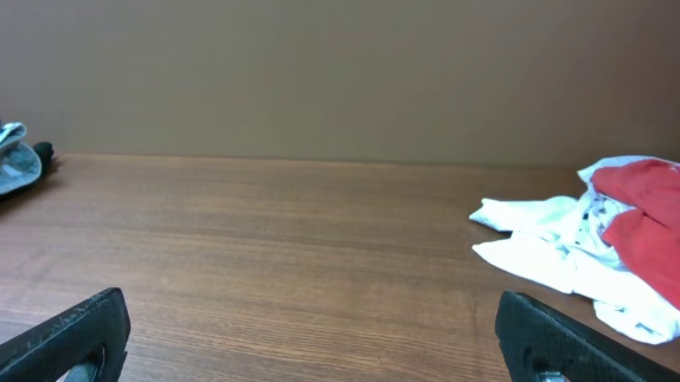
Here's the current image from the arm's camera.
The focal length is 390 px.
**What's the spacing between the jaw tips and the red cloth near (654, 234)? I need it in centimetres. Reply in plain English.**
About 43.7 cm from the red cloth near (654, 234).

